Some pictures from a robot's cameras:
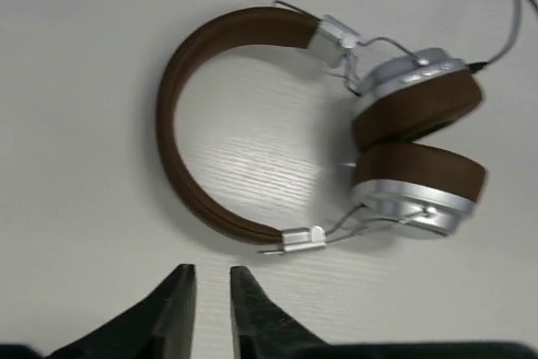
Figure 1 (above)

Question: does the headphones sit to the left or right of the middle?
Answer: Right

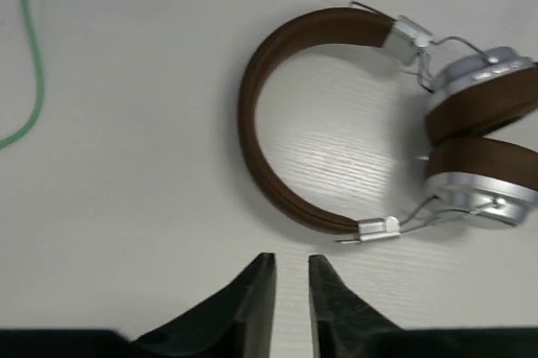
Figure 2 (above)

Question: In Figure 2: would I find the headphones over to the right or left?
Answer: Right

